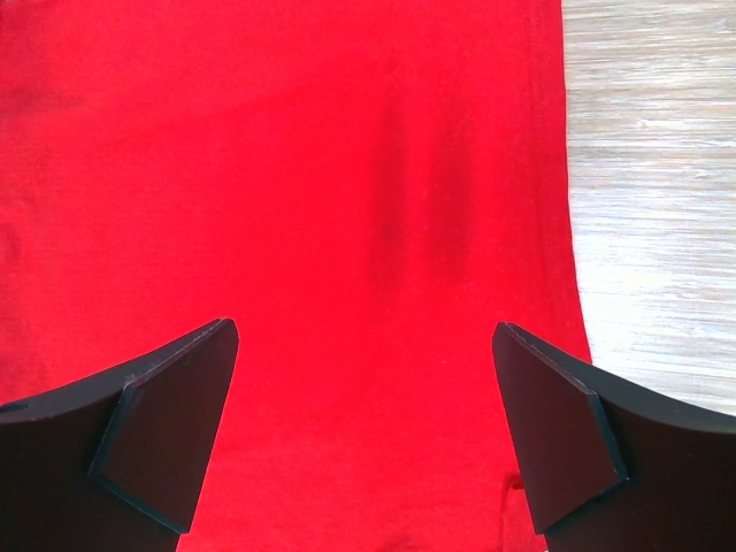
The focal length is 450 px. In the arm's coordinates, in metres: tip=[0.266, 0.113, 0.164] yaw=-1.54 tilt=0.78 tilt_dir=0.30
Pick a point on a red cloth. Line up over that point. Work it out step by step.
Red cloth: pixel (334, 175)
Where the gripper would land: (423, 275)
Gap right in the image ≈ -0.060 m
Gap up in the image ≈ 0.064 m
Image right, in the arm's axes = (cos(yaw), sin(yaw)) = (cos(-1.54), sin(-1.54)) = (0.031, -1.000)
Image up, in the arm's axes = (-sin(yaw), cos(yaw)) = (1.000, 0.031)
Move = gap right × image right + gap up × image up = -0.060 × (0.031, -1.000) + 0.064 × (1.000, 0.031) = (0.062, 0.062) m
Goal = tip + move = (0.266, 0.113) + (0.062, 0.062) = (0.328, 0.175) m
Length of the move = √(0.062² + 0.062²) = 0.088 m
Lined up before the move (within 0.02 m)? 0.088 ≥ 0.02, so no
